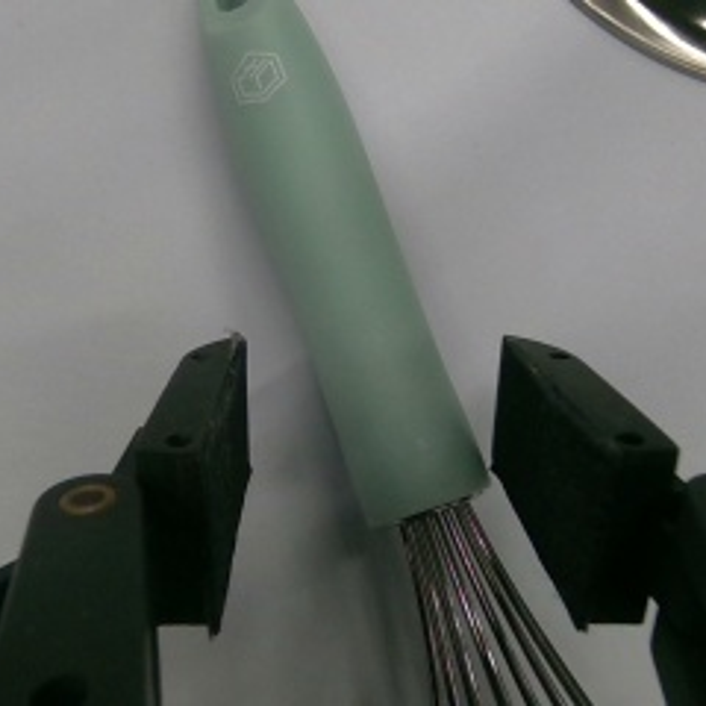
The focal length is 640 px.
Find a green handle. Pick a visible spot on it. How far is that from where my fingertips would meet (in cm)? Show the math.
Where the fingertips would meet: pixel (360, 395), depth ~ 11.4 cm
Green handle: pixel (395, 407), depth ~ 10.5 cm
Ahead = object depth - fingertip depth = 10.5 - 11.4 = -0.9 cm
Right of the fingertips ~ 0.5 cm
Down from the fingertips ~ 0.1 cm
Straight-line distance = sqrt(ahead**2 + right**2 + down**2) = sqrt((-0.9)**2 + 0.5**2 + 0.1**2) = 1.0 cm
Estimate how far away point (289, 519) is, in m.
0.126
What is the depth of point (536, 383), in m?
0.084
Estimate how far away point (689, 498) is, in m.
0.066
